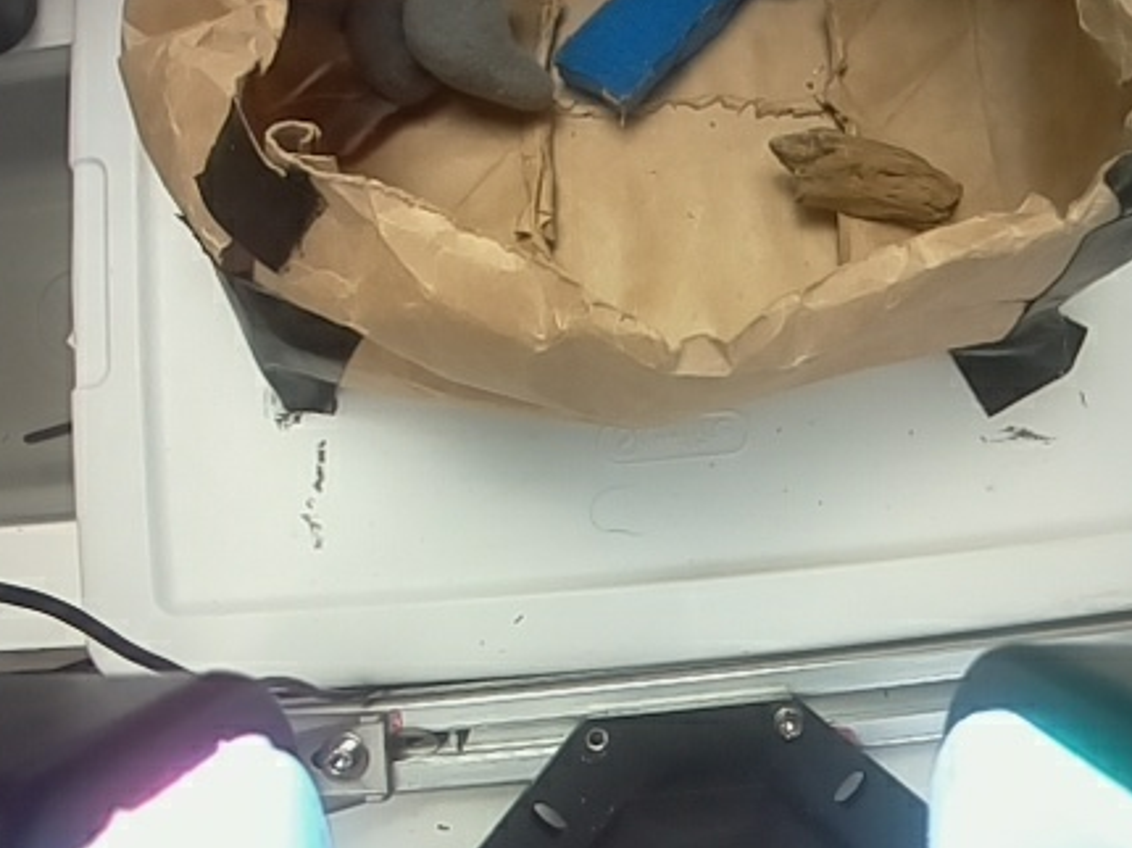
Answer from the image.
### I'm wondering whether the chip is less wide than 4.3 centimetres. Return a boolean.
true

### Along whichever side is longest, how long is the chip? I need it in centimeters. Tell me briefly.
Around 6.2 centimetres, longest side.

